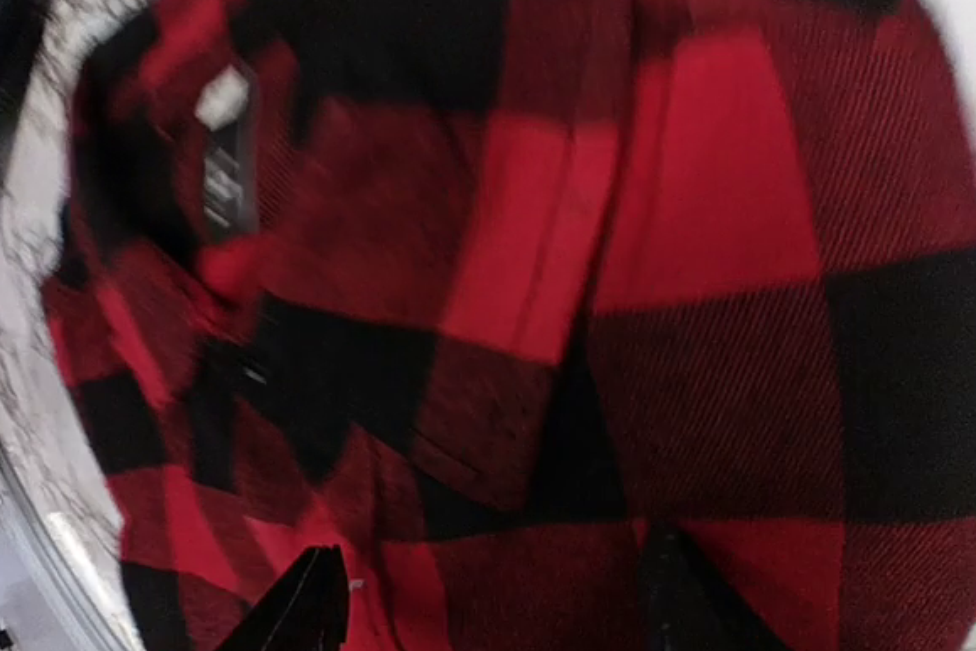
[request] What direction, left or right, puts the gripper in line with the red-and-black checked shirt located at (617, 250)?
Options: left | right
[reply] right
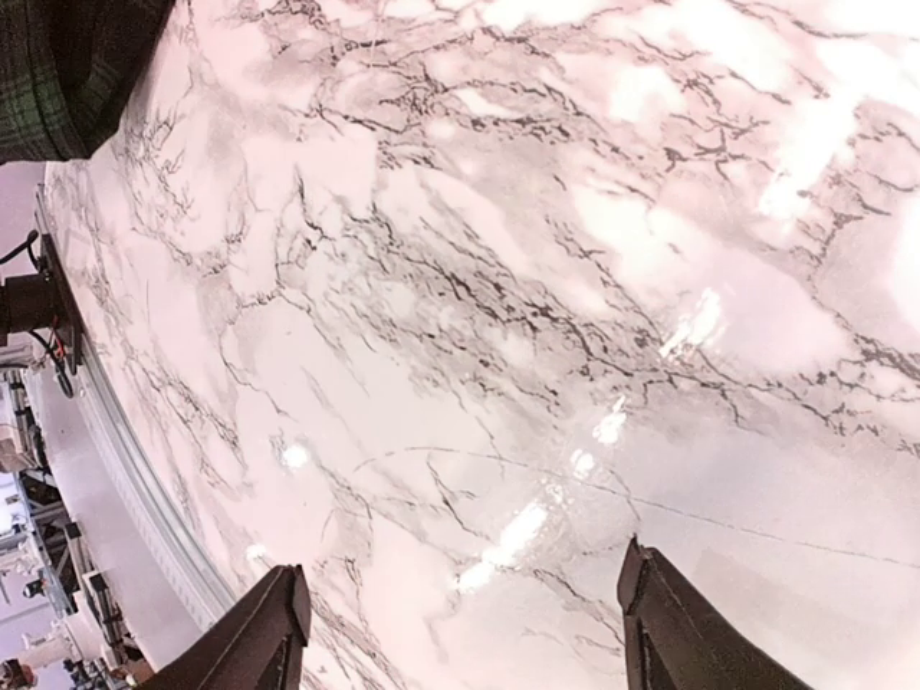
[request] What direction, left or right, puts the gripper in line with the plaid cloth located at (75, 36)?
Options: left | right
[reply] left
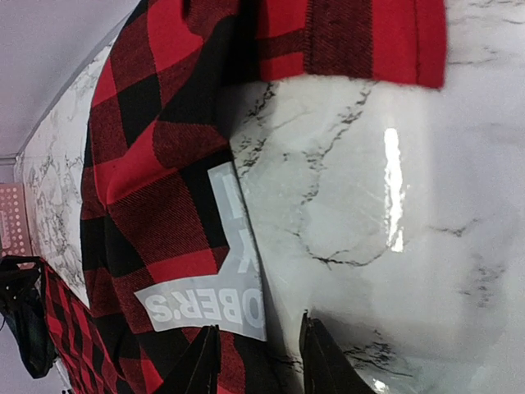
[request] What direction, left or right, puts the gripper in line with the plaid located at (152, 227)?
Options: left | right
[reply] left
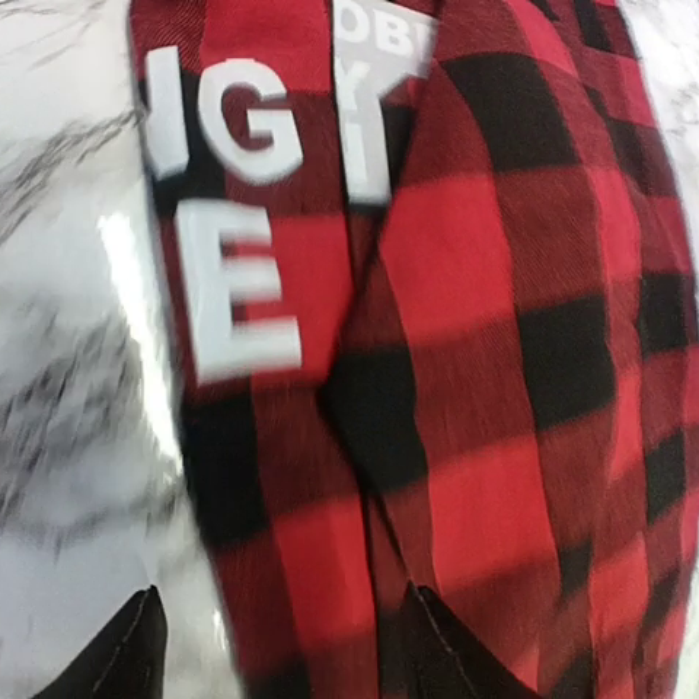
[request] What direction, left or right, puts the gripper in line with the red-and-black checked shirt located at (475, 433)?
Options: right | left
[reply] right
